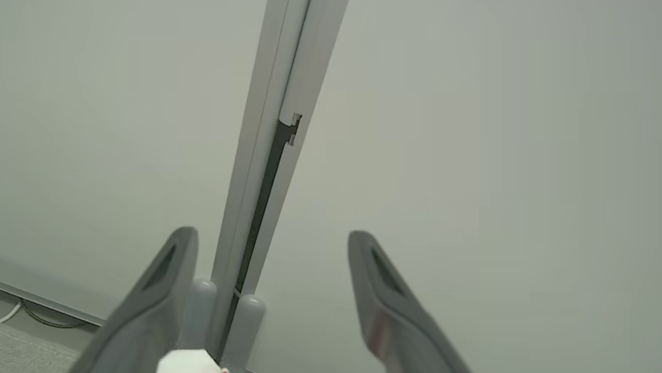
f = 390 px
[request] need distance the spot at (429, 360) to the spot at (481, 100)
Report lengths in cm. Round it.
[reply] around 34 cm
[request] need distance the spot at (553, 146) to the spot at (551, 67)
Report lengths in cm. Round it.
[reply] around 7 cm
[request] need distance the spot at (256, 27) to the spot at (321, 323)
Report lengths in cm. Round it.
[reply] around 37 cm
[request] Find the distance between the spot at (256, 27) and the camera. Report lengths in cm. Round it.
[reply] around 36 cm
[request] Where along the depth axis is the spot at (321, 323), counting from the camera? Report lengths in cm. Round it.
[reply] around 51 cm
